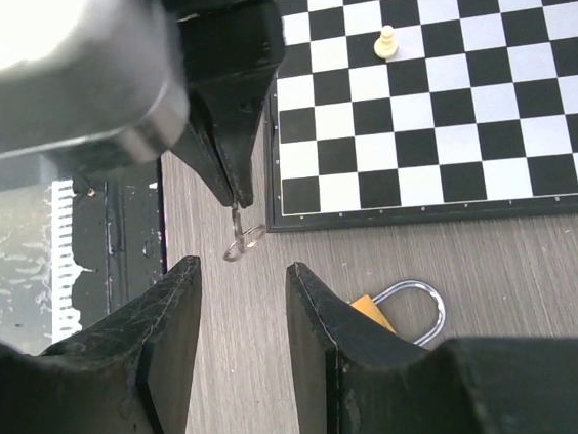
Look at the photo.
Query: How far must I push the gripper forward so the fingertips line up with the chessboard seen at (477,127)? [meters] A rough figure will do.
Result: 0.23 meters forward.
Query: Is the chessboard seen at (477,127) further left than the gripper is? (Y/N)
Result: N.
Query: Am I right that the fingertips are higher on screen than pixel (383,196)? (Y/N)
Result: N.
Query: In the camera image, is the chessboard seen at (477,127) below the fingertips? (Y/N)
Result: N.
